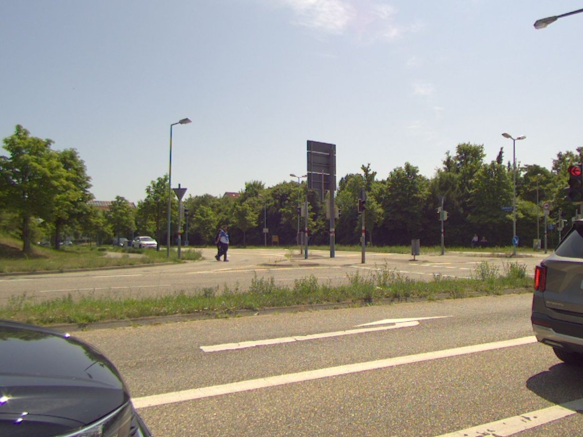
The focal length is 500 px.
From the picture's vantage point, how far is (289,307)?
9048 mm

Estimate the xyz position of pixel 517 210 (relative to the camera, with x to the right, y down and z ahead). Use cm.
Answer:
(2519, -79, 5527)

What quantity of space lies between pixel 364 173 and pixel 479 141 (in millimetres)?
16138

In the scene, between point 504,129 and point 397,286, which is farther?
point 504,129

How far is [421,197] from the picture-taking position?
6184cm

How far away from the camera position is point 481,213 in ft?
183

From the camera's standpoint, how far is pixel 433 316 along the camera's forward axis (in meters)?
8.35

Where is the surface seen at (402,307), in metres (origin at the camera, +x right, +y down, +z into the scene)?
(2.10, 1.61, 9.39)

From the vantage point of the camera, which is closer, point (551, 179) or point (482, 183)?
point (482, 183)

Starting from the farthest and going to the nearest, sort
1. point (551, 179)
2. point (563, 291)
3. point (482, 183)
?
point (551, 179), point (482, 183), point (563, 291)

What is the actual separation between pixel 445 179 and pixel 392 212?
8.09 meters

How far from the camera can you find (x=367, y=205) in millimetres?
58548

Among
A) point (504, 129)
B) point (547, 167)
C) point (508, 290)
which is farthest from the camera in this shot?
point (547, 167)

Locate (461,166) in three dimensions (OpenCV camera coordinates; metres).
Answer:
(21.38, -6.22, 62.33)

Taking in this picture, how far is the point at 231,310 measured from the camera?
8683mm

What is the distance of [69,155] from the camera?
126 feet

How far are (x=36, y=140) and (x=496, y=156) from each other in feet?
187

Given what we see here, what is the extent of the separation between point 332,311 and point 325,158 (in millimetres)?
22275

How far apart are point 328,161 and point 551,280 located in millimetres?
25459

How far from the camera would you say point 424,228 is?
199 ft

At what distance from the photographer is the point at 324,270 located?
673 inches

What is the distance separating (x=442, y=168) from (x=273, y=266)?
169 ft

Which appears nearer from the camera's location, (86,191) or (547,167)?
(86,191)
